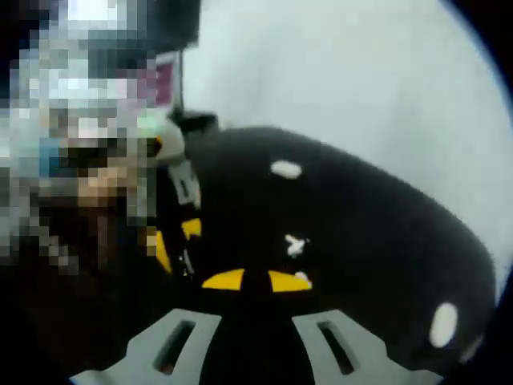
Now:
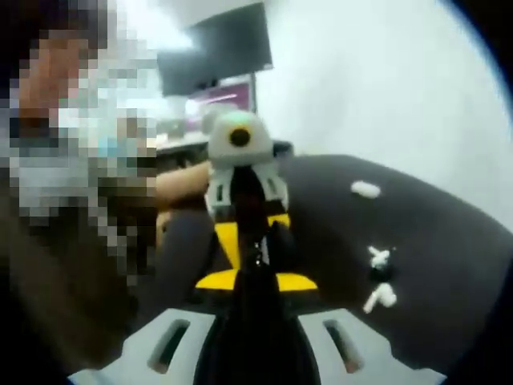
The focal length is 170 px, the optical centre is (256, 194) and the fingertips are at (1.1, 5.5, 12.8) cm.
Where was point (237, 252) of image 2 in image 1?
[168, 261]
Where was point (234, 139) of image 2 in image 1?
[147, 149]
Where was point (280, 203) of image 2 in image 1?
[193, 205]
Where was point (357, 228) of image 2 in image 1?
[276, 215]
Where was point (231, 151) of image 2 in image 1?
[145, 161]
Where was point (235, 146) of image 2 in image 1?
[148, 156]
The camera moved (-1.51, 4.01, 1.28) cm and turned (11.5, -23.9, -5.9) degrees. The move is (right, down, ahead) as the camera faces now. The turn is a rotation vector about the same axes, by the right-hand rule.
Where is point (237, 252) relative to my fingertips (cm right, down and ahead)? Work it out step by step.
Same point in image 1: (168, 261)
Lens distortion: too large to triangulate
Depth by eye ≈ 14.3 cm
Right of the camera ≈ -1.7 cm
Down from the camera ≈ 5.1 cm
Offset = (right, down, depth) - fingertips = (-1.7, 5.1, 14.3) - (1.1, 5.5, 12.8) = (-2.8, -0.4, 1.5) cm
Would closing now pinch that exact spot? no
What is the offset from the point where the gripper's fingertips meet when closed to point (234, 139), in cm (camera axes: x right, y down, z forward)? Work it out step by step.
Same point in image 1: (147, 149)
Lens distortion: too large to triangulate
Depth by eye ≈ 18.4 cm
Right of the camera ≈ -2.5 cm
Down from the camera ≈ -6.2 cm
Offset = (right, down, depth) - fingertips = (-2.5, -6.2, 18.4) - (1.1, 5.5, 12.8) = (-3.6, -11.7, 5.6) cm
Would closing now pinch that exact spot? no
